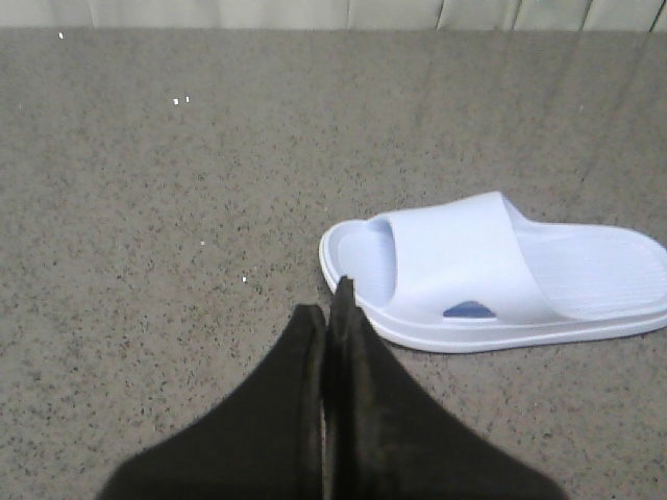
The spot at pixel (156, 113) appears at a camera distance of 50 cm.
Along the optical axis, the spot at pixel (29, 113) is offset behind the spot at pixel (238, 328) by 17 cm.
The distance between the camera and the spot at pixel (116, 316) comes out to 33 cm.
The scene depth at the spot at pixel (526, 172) is 45 cm.
